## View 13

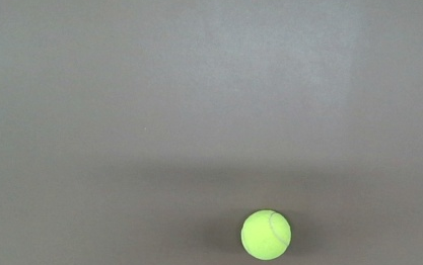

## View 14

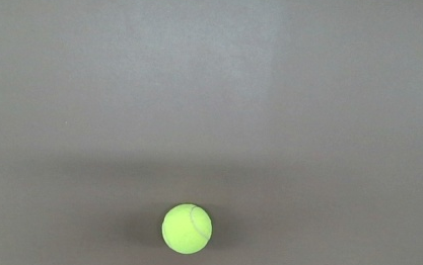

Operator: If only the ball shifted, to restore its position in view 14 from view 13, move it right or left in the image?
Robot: left
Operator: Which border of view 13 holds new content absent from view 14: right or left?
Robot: left
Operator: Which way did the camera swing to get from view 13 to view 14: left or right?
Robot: right
